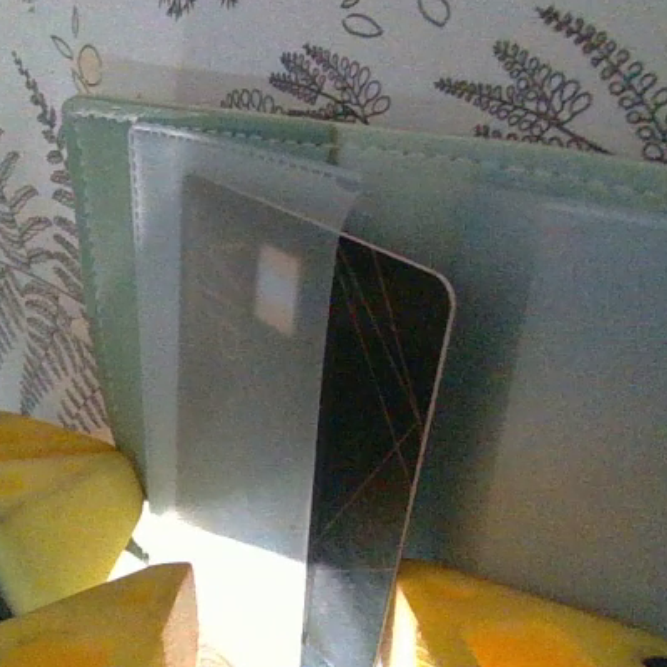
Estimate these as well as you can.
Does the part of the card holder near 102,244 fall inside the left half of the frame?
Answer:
yes
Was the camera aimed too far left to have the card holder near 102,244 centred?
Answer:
no
